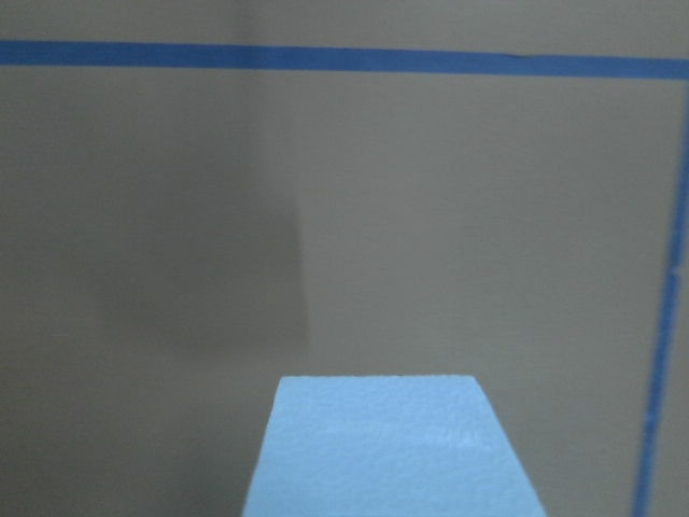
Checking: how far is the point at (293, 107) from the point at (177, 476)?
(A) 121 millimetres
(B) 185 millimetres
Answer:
B
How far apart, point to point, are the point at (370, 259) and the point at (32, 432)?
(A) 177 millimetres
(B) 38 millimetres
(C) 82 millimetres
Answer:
A
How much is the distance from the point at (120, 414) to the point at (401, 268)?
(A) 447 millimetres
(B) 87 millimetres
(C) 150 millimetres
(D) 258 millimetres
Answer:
C
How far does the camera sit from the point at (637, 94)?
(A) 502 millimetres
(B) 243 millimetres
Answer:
B
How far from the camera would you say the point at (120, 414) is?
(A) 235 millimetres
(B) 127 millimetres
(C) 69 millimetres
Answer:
A
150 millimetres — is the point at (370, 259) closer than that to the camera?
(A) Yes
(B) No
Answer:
B
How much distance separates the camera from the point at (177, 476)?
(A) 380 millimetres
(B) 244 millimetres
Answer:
B
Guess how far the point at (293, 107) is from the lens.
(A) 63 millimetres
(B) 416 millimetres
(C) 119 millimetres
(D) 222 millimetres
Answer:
D
